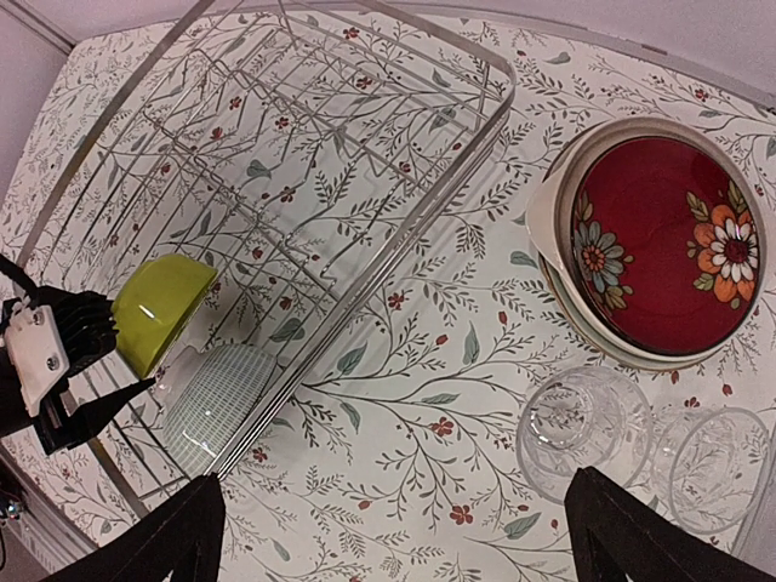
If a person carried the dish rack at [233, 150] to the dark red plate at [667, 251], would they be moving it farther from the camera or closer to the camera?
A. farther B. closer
B
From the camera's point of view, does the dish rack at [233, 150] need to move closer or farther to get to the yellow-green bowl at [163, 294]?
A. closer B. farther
A
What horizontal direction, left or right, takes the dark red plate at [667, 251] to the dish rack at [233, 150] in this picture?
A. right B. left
B
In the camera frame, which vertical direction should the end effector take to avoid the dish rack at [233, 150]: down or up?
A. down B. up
A
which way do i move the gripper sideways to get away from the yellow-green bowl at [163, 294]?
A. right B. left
A
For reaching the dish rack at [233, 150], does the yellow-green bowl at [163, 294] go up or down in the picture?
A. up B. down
A
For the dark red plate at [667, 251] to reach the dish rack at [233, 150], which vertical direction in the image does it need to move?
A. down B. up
B
